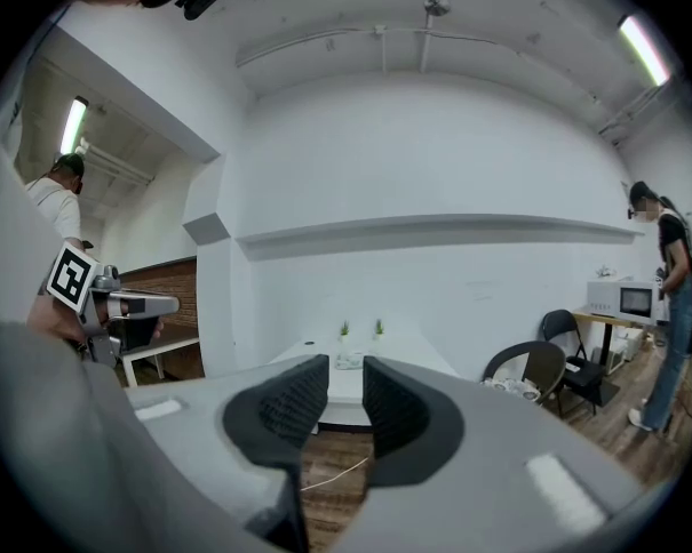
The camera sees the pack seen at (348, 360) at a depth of seventy centimetres.
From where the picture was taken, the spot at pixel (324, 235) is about one hundred nineteen centimetres away.
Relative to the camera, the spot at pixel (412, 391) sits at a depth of six centimetres.
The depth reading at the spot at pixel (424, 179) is ninety-four centimetres.
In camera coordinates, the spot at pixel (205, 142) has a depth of eighty-five centimetres.
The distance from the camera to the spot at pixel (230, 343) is one hundred five centimetres.
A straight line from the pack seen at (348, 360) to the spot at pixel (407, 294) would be fifty-nine centimetres long.
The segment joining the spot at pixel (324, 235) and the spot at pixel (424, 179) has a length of seventy-seven centimetres.
